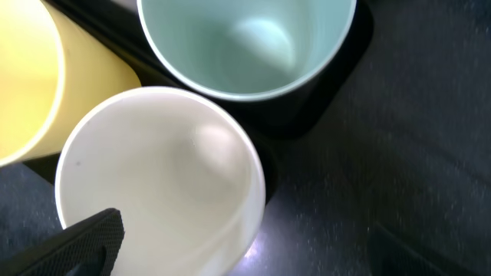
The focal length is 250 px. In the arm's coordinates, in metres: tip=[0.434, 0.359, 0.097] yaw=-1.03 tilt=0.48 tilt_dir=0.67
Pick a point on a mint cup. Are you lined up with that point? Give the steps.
Mint cup: pixel (245, 38)
Where the gripper would land: (252, 189)
Error right in the image ~ -0.007 m
Error up in the image ~ 0.101 m
Image right, in the arm's axes = (cos(yaw), sin(yaw)) = (cos(-1.03), sin(-1.03)) = (0.515, -0.857)
Image up, in the arm's axes = (-sin(yaw), cos(yaw)) = (0.857, 0.515)
Move = error right * image right + error up * image up = -0.007 * (0.515, -0.857) + 0.101 * (0.857, 0.515) = (0.083, 0.058) m
Target = tip + move = (0.434, 0.359) + (0.083, 0.058) = (0.517, 0.417) m
Distance to move = sqrt(0.083**2 + 0.058**2) = 0.101 m
Lined up (within 0.02 m)? 0.101 >= 0.02, so no
